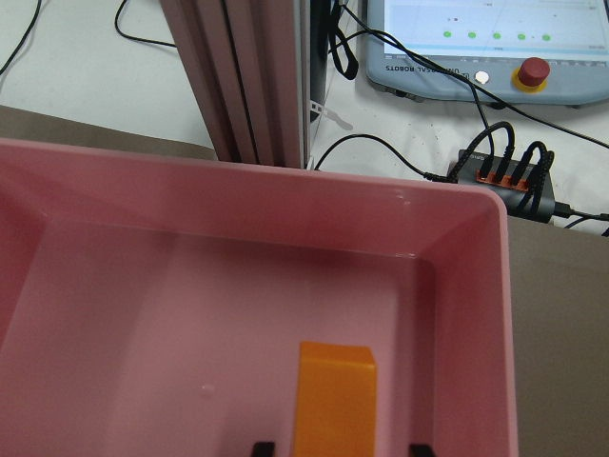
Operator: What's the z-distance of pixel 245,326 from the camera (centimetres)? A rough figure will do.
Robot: 31 cm
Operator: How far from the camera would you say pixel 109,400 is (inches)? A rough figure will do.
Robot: 12 in
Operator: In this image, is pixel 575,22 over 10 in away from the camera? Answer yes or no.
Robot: yes
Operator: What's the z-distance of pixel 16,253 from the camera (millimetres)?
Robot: 315 mm
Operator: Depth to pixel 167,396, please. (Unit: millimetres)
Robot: 293 mm
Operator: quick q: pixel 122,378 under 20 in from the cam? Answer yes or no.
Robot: yes
